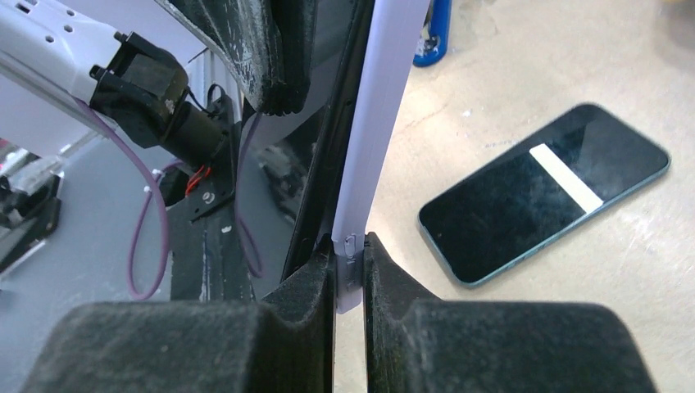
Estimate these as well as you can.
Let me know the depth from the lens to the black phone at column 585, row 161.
22.6 cm
